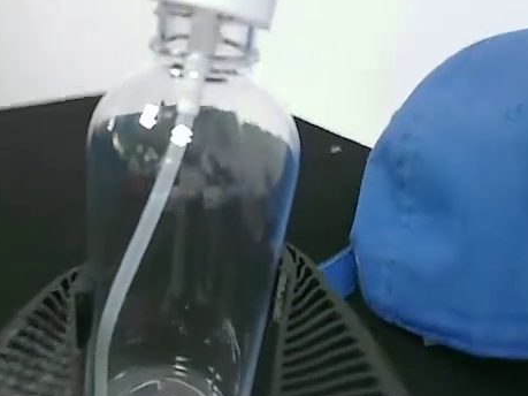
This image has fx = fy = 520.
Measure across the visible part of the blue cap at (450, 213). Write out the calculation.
Physical span ~ 12.0 cm
Opposite edges: (450, 56), (450, 347)
Span in pixels = 347 - 56 = 291 px
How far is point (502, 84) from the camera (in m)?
0.198
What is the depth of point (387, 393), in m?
0.082
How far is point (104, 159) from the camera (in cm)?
10.9
